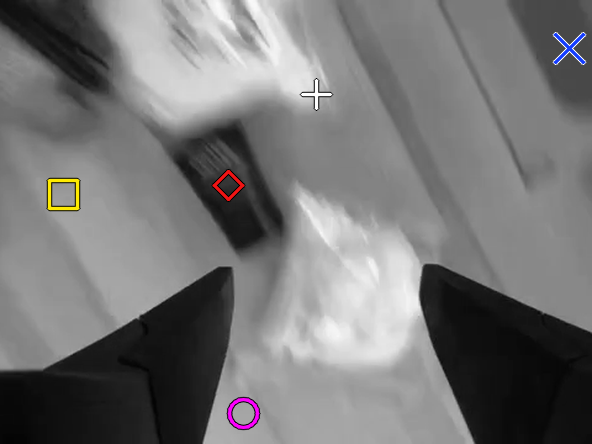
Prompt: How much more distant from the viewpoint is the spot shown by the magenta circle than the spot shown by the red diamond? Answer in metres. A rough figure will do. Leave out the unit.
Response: 0.04

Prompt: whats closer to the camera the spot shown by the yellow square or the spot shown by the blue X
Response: spot shown by the blue X

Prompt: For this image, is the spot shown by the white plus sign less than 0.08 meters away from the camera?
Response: No.

